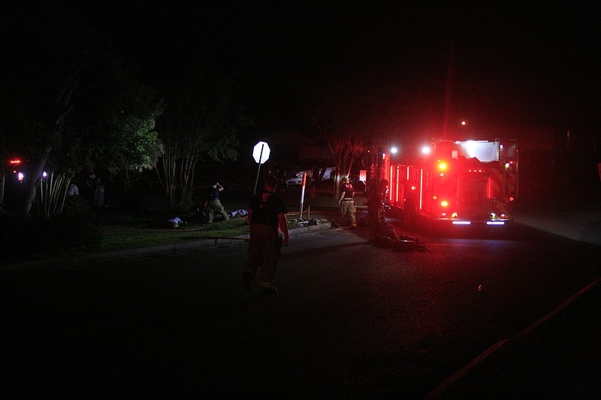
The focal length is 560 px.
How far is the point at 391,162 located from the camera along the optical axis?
795 inches

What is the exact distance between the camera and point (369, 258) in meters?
11.9

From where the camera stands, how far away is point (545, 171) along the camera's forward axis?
4844 centimetres

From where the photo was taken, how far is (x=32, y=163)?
38.9 ft

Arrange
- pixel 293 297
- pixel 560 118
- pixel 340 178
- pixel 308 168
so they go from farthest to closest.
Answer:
pixel 560 118 → pixel 308 168 → pixel 340 178 → pixel 293 297

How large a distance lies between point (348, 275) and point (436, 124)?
22.9 m

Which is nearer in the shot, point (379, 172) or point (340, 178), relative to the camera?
point (379, 172)

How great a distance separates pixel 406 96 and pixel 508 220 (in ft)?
44.8

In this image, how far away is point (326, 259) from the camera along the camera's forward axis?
1164 cm

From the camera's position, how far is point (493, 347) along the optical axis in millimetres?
5660

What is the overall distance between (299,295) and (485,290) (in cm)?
303

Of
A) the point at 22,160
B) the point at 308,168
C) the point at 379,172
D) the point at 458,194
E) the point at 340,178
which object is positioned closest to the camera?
the point at 22,160

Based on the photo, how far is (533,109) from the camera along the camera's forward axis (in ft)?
168

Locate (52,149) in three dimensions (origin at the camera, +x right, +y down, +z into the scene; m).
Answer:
(-5.64, -1.14, 12.63)

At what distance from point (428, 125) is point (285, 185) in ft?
39.9

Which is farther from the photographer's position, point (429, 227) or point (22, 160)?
point (429, 227)

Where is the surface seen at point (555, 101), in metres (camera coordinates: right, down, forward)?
(23.73, -9.16, 51.75)

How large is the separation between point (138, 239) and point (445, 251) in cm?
731

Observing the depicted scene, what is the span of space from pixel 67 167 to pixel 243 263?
17.2 ft

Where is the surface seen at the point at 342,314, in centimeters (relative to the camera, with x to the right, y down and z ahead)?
(55, 148, 718)

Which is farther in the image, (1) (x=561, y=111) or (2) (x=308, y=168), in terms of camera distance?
(1) (x=561, y=111)

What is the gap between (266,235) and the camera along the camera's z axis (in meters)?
8.21

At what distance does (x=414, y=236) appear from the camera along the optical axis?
15969 mm
